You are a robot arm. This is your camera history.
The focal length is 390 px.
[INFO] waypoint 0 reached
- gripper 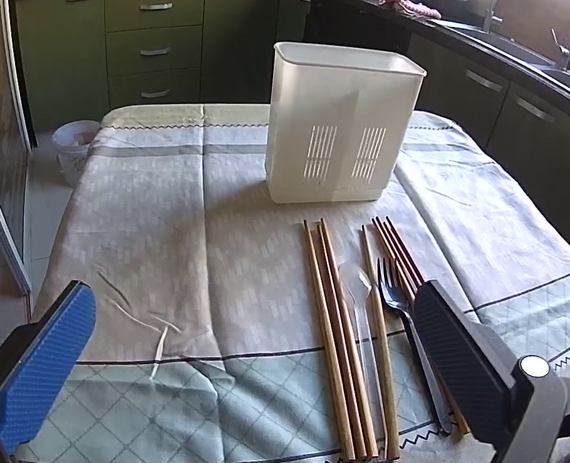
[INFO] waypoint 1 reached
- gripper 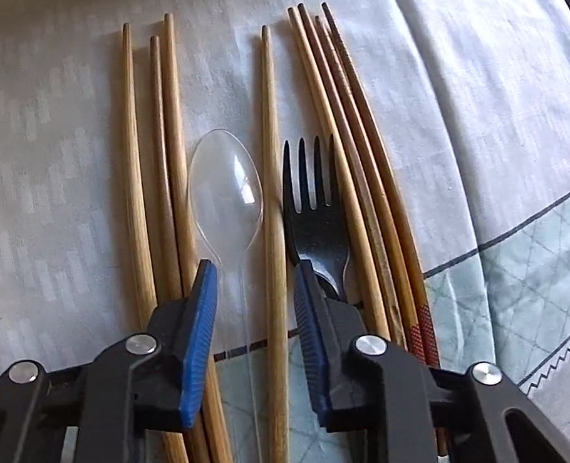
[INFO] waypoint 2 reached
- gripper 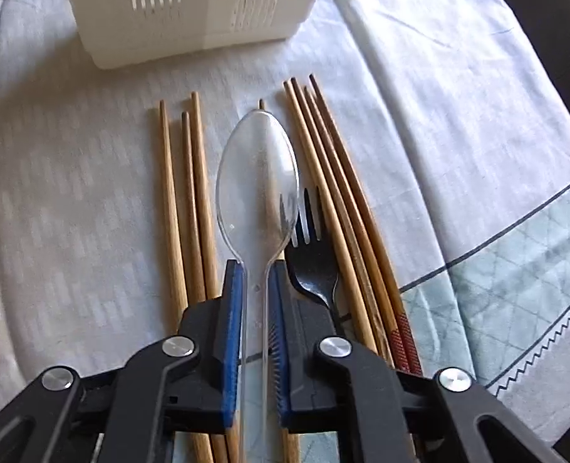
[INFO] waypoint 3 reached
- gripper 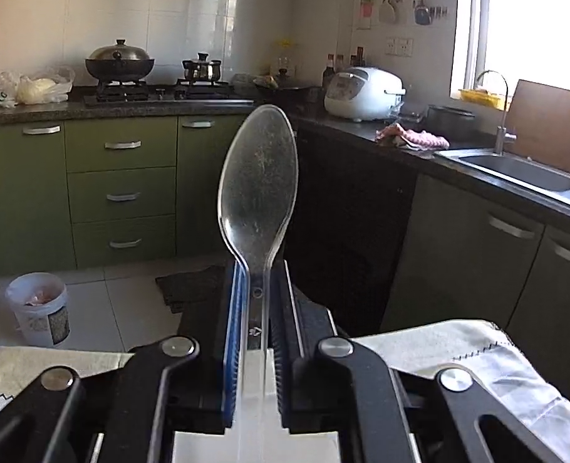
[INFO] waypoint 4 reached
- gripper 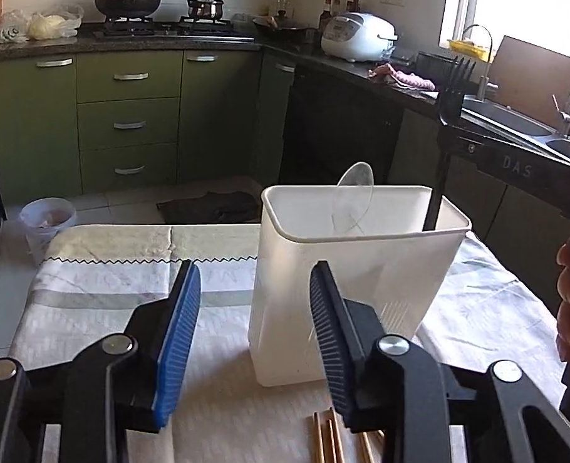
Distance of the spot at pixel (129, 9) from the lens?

55.0 in.

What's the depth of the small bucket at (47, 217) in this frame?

52.4 in.

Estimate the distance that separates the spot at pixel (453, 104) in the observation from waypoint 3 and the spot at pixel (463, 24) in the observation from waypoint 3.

14.0 in.

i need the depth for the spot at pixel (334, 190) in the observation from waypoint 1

6.0 in.

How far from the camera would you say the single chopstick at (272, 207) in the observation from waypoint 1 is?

5.8 in.

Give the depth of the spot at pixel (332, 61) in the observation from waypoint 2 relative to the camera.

9.0 in.

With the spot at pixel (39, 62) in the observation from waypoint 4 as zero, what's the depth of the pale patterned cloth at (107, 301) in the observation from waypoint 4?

-32.4 in.

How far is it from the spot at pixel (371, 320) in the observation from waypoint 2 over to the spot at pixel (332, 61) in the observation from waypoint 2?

6.2 in.

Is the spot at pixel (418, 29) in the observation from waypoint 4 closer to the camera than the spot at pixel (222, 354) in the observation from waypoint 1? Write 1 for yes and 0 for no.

0

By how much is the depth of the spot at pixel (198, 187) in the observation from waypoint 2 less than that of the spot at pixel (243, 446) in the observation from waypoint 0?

1.4 in.

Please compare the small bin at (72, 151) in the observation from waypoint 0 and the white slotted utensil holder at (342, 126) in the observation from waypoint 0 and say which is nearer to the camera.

The white slotted utensil holder.

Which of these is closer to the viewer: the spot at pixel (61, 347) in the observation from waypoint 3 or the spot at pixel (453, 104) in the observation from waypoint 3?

The spot at pixel (61, 347) in the observation from waypoint 3.

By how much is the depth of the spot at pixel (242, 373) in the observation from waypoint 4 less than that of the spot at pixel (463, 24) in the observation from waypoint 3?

40.1 in.

